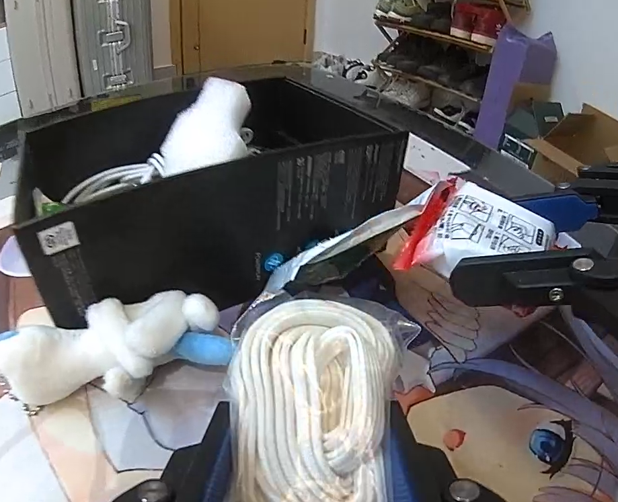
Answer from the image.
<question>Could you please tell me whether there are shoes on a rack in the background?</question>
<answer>Yes, there are shoes on a rack in the background.</answer>
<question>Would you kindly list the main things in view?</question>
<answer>Open box, bundled cord, plush toys, red and white packet, gripper jaws, shoe rack, shoes, cardboard box, door.</answer>
<question>Is pixel x=437, y=144 more in the foreground than the black box at x=205, y=222?</question>
<answer>No.</answer>
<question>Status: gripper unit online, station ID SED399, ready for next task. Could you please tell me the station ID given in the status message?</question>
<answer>The station ID is SED399.</answer>
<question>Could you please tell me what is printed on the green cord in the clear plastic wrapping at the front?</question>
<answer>The cord in the clear plastic wrapping is actually white, not green, and no printing is visible on it.</answer>
